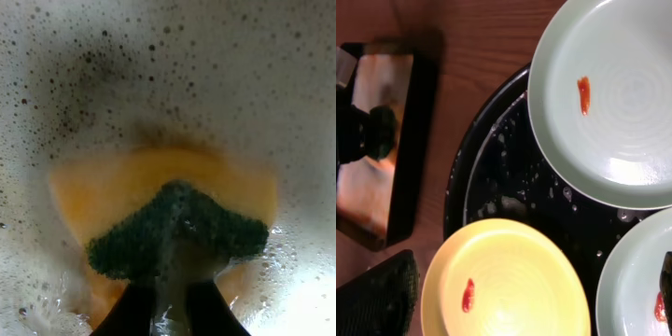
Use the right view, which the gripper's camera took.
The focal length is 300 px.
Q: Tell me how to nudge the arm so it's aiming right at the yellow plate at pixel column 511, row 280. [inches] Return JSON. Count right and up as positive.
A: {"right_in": -1.0, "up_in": -6.4}
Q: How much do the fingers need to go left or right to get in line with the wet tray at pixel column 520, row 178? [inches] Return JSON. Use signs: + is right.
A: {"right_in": -0.7}
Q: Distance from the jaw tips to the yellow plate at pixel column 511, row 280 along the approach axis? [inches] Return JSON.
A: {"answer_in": 6.3}
